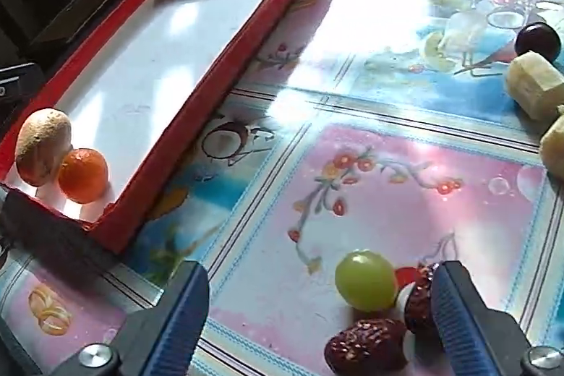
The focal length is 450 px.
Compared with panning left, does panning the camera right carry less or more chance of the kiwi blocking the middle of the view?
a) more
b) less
b
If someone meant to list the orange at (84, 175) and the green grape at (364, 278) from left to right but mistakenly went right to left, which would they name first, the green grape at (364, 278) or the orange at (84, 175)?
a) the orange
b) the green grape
b
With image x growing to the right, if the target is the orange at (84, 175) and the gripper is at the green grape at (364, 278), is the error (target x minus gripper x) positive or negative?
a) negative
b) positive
a
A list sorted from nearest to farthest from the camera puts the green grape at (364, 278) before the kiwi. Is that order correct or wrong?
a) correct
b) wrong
a
